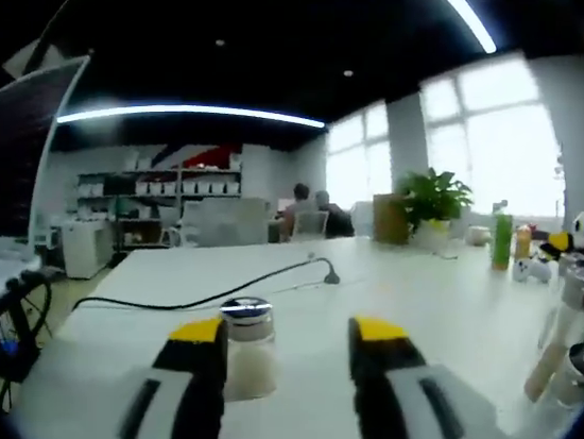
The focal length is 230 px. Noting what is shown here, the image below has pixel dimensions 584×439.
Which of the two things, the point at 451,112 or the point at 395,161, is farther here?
the point at 395,161

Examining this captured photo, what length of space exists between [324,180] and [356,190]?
0.97 metres

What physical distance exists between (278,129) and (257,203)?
4.25 metres

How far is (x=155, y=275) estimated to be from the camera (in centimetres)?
47.8

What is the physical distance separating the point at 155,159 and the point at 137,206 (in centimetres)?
111.2

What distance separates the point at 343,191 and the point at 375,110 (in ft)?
5.19

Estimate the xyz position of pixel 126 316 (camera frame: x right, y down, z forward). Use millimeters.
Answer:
(-266, 155, 259)

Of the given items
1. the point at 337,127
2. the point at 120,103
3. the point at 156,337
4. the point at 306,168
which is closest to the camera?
the point at 156,337

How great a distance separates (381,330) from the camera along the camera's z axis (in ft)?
0.27

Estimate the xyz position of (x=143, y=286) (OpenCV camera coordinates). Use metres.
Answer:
(-0.330, 0.148, 0.399)

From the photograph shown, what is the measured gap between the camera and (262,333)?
155 millimetres

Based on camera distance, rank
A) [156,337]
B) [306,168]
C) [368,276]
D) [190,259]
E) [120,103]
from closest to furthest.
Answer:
[156,337], [368,276], [190,259], [120,103], [306,168]

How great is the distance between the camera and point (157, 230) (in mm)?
4179

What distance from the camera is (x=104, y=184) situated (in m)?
2.51

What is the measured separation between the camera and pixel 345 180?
154.02 inches

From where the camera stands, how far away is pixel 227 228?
1.45 m

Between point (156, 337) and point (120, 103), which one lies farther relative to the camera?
point (120, 103)

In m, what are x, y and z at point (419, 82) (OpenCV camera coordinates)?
(1.770, -1.895, 2.255)

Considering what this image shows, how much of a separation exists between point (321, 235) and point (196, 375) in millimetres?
2733

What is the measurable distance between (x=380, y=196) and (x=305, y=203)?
1.78 metres

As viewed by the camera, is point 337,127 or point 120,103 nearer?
point 120,103

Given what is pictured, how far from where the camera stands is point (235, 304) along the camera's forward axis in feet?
0.57

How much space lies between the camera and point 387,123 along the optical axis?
2896 millimetres
